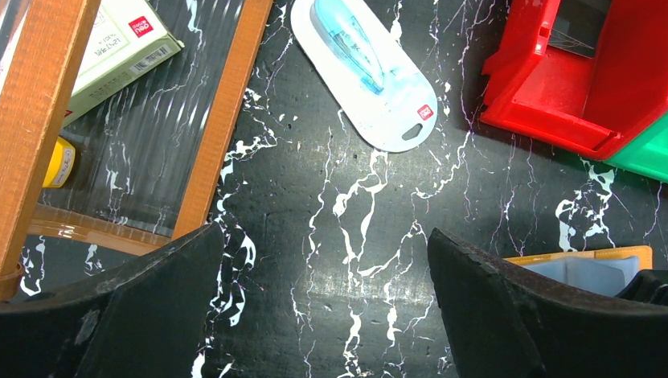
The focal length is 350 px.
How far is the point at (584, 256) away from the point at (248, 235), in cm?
31.3 cm

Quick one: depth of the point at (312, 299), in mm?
304 mm

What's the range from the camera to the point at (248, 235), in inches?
11.8 in

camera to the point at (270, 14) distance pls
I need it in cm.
30.4 cm

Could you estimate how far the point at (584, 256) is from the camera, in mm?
328 mm

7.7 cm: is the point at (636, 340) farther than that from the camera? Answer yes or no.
no

